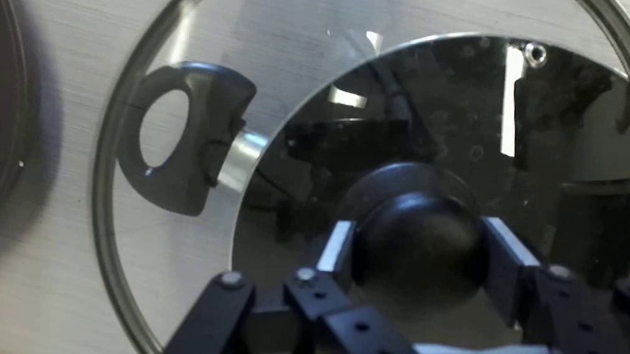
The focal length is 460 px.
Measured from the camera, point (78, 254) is thirty-seven centimetres away.
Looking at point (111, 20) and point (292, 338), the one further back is point (111, 20).
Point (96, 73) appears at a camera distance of thirty-five centimetres.
